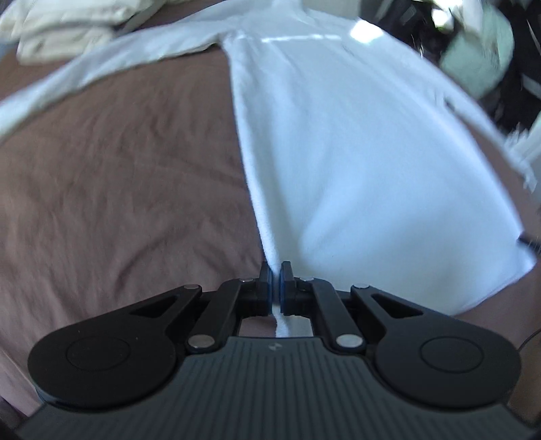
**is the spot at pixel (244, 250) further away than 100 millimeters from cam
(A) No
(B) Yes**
B

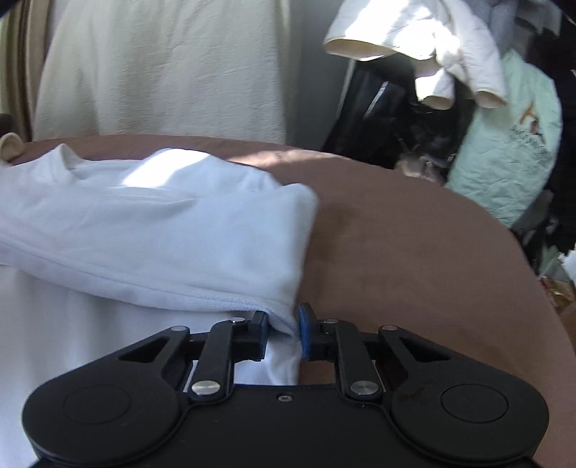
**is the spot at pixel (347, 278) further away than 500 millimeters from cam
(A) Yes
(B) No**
B

